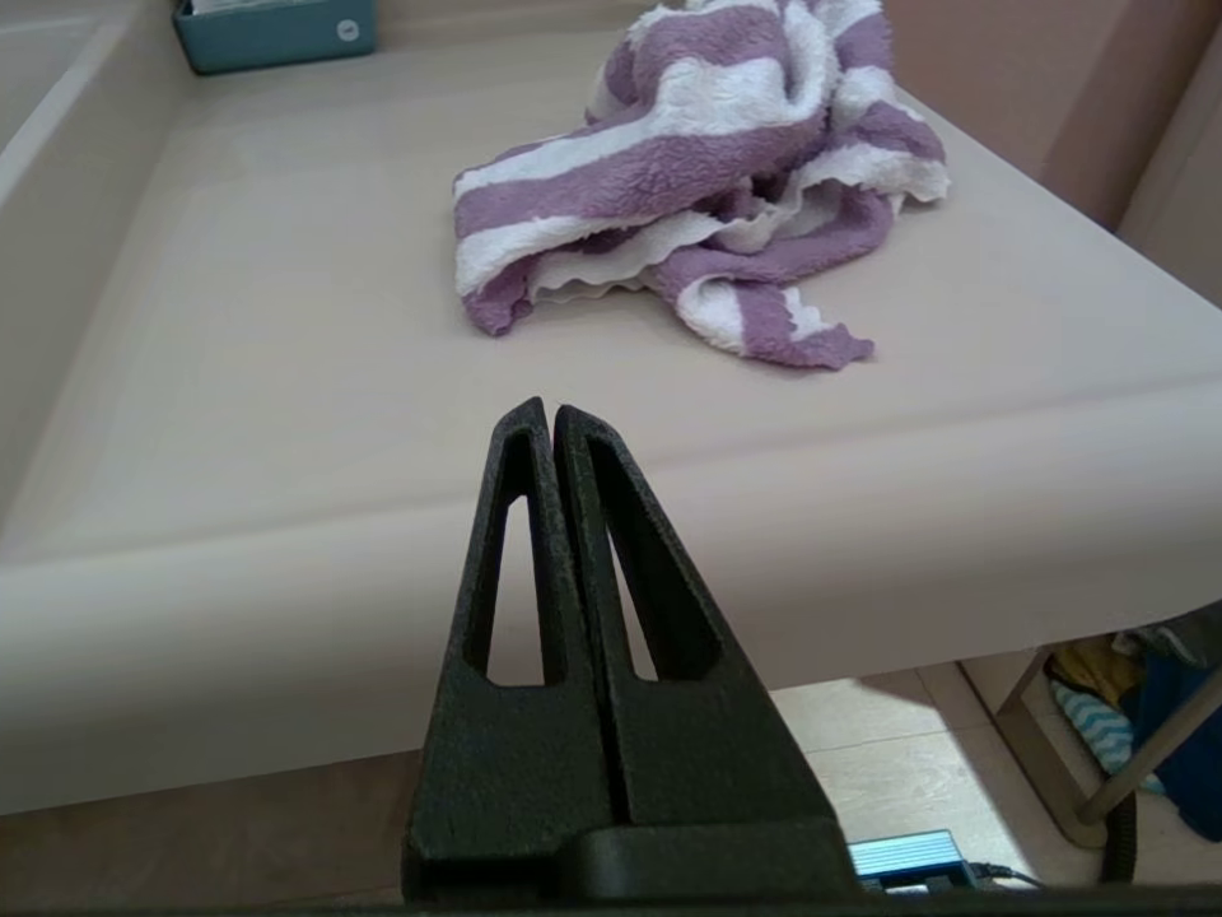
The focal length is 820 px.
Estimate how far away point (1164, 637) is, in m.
0.91
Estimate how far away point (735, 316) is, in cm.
26.0
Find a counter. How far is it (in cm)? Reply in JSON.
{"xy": [290, 317], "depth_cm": 28.9}
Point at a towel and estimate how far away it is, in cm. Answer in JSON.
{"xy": [699, 177], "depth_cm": 26.0}
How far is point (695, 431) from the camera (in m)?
0.24
